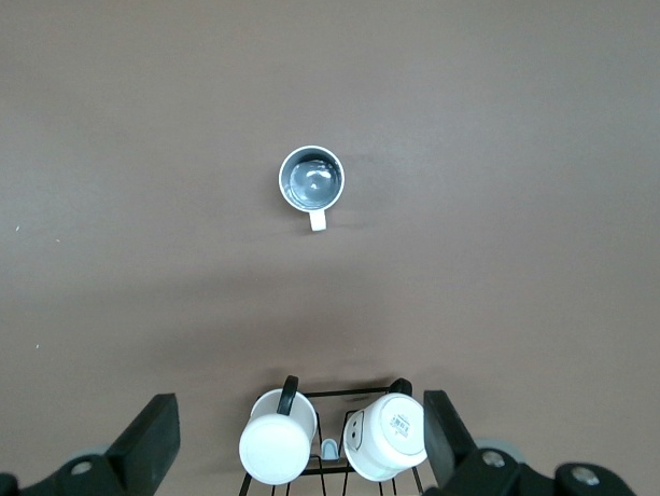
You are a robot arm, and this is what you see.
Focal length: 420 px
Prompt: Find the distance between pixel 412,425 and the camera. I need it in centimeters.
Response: Looks like 50.7cm.

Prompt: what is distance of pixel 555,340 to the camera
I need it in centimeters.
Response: Somewhere near 63.2cm.

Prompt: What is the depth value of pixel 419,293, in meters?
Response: I'd say 0.627m.

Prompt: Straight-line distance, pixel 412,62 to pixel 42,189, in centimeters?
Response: About 57.7cm apart.

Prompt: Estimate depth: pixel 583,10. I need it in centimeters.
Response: The depth is 57.8cm.

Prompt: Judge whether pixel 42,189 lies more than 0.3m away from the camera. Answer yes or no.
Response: Yes.

